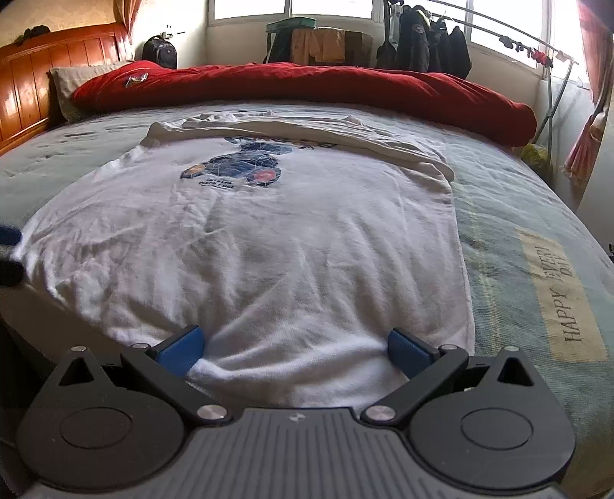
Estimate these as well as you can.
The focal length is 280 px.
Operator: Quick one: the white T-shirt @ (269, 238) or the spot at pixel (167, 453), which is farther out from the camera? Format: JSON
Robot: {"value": "white T-shirt @ (269, 238)"}
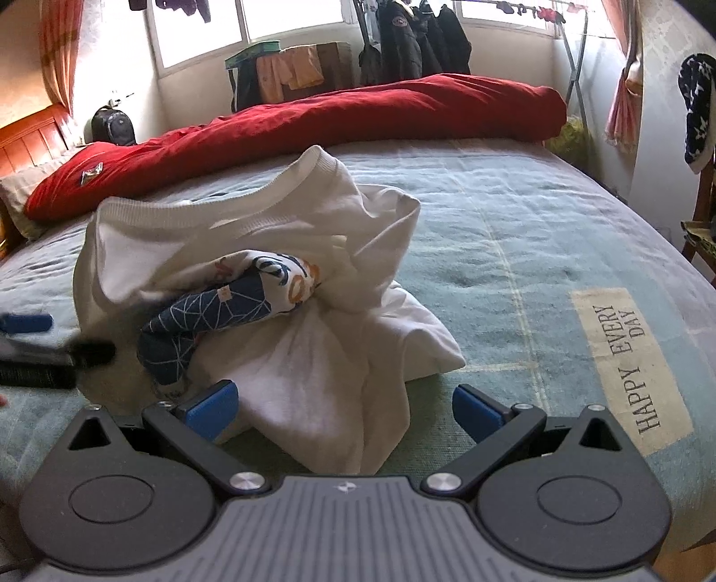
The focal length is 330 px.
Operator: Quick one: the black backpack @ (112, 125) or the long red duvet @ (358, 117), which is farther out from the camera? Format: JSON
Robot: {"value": "black backpack"}
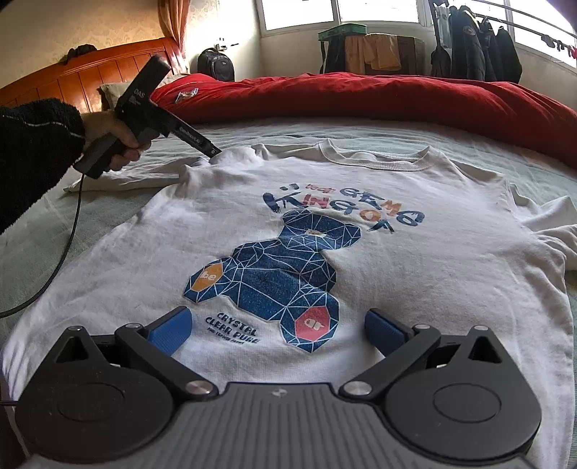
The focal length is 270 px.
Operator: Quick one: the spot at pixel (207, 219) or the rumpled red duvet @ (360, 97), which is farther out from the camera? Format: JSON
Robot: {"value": "rumpled red duvet @ (360, 97)"}
